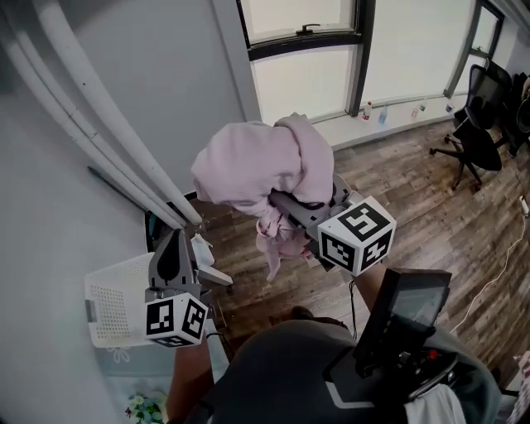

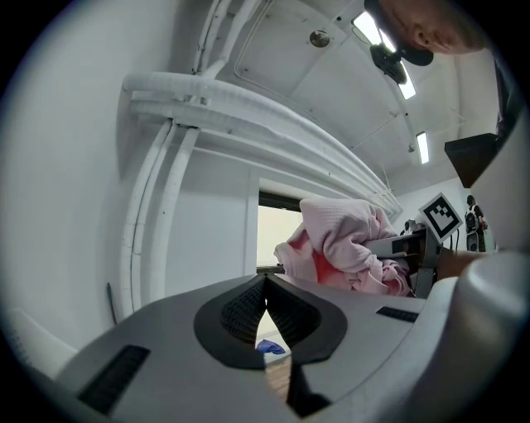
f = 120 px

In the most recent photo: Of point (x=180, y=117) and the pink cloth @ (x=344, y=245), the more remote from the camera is point (x=180, y=117).
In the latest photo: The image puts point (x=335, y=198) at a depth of 168.9 cm.
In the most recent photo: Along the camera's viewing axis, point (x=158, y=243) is 52.0 cm out.
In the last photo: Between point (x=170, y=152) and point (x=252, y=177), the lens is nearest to point (x=170, y=152).
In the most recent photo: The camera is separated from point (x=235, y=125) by 76.1 cm.
